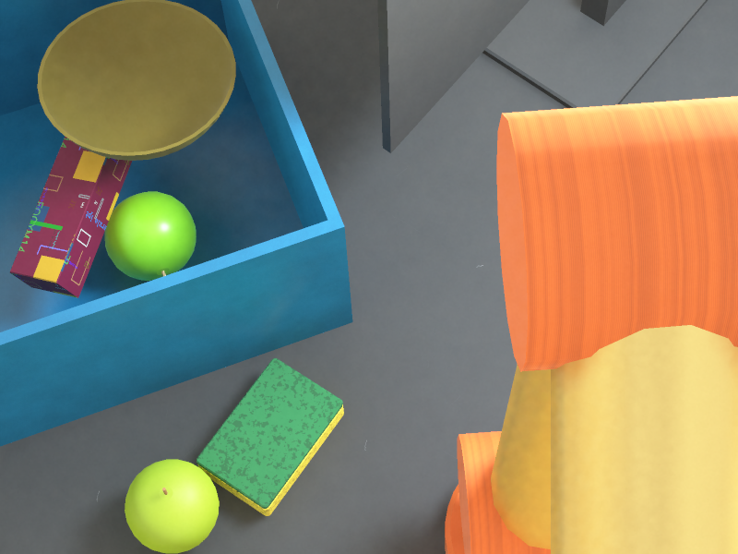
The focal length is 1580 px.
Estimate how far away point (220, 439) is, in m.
1.21
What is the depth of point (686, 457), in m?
0.60
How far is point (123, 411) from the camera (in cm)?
125.2
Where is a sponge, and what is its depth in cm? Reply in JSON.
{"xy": [270, 437], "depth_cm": 121.2}
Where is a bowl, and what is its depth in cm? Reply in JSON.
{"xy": [136, 78], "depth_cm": 125.4}
